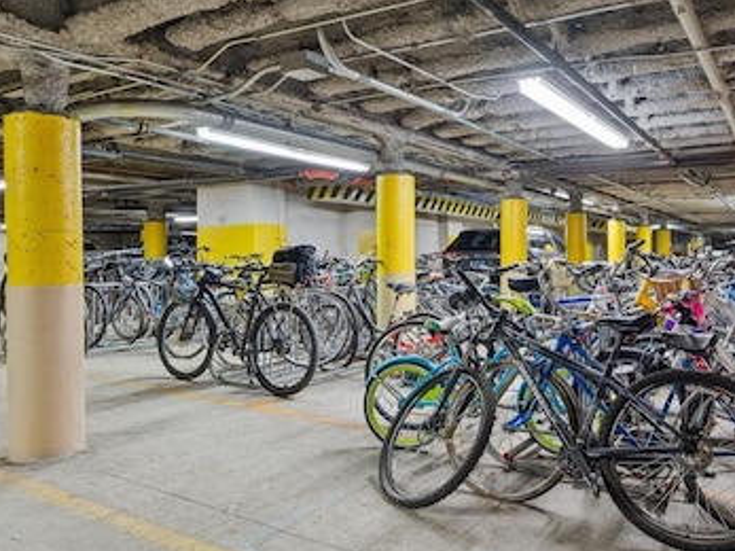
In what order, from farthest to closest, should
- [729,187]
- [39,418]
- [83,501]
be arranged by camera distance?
[729,187] → [39,418] → [83,501]

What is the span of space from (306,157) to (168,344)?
2.18 metres

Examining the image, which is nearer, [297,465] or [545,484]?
[545,484]

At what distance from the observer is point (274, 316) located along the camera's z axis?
505 cm

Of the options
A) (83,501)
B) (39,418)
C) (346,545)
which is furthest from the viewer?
(39,418)

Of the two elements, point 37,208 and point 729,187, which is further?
point 729,187

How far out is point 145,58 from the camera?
12.0ft

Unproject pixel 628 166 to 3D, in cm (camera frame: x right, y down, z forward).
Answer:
(317, -132, 704)

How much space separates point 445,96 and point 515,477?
3.04 metres

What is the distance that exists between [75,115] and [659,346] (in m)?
3.42

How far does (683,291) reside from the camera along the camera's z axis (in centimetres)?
320

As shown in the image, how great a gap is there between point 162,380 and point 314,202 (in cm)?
601

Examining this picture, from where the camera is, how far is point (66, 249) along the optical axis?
11.5 feet

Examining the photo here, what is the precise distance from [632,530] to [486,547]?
0.62 m

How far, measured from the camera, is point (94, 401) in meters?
4.83

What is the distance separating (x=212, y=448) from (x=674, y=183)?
8.98 meters

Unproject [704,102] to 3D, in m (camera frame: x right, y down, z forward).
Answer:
(2.79, -1.43, 4.73)

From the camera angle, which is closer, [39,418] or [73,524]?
[73,524]

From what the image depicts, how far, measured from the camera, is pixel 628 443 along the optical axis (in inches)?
94.3

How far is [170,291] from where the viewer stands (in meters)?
6.42

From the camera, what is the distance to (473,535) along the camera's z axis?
7.90 ft

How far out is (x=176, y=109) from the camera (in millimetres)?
4476

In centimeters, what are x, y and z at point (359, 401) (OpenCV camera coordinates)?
(-4, 95, 466)
